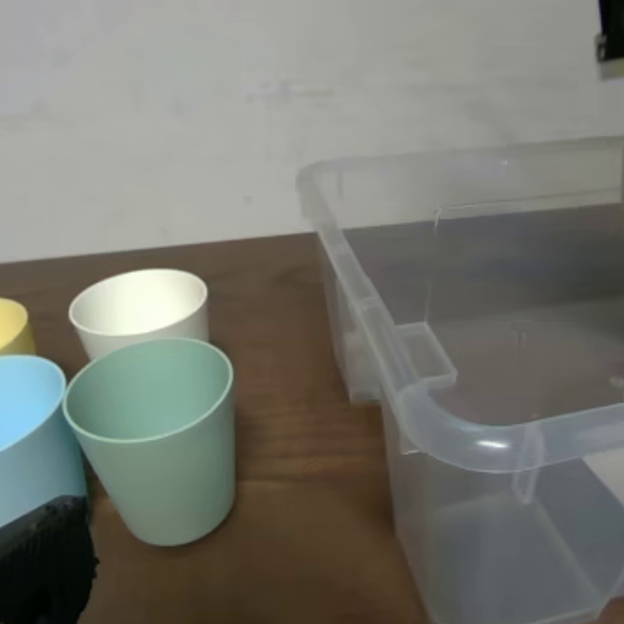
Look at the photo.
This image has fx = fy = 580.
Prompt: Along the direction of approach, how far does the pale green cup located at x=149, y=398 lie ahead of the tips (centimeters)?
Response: About 18.8 centimeters along the axis.

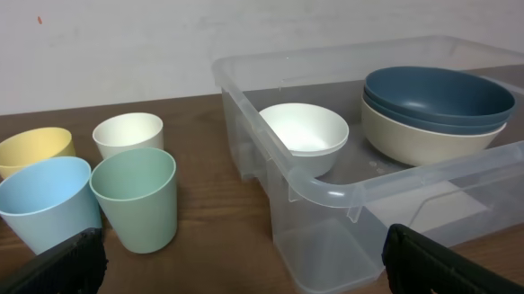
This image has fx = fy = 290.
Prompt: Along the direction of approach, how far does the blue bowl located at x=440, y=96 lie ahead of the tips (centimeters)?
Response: About 33.2 centimeters along the axis.

